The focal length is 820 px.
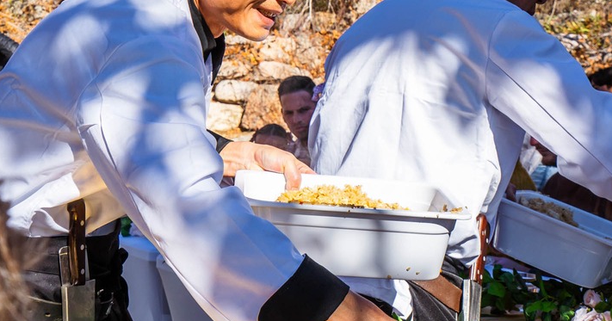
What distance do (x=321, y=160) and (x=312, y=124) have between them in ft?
0.43

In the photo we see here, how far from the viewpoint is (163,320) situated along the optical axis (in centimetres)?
320

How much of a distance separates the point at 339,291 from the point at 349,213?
46 centimetres

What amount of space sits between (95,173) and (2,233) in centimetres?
54

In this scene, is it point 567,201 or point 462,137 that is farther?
point 567,201

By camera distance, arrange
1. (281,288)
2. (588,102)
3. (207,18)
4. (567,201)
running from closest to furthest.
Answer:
1. (281,288)
2. (207,18)
3. (588,102)
4. (567,201)

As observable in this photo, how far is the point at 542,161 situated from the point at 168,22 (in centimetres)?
462

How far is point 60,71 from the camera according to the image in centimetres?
118

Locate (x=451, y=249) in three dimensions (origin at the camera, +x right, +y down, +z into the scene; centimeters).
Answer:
(36, 22, 201)

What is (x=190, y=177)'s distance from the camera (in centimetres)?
101

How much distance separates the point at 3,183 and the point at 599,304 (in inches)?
65.0

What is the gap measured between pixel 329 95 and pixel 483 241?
0.57 meters

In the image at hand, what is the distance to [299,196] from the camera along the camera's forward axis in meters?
1.64

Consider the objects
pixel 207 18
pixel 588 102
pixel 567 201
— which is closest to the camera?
pixel 207 18

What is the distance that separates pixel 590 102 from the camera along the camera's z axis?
193cm

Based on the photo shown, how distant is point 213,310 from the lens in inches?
41.4

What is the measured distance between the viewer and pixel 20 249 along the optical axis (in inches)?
29.7

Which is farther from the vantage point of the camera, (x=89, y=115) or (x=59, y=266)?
(x=59, y=266)

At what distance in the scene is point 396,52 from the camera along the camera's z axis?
6.86 ft

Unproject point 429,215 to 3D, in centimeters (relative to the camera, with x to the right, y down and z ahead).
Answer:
(23, 10, 152)

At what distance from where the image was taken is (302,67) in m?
8.55

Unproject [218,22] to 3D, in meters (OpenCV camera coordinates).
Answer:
(-0.16, -0.25, 1.51)
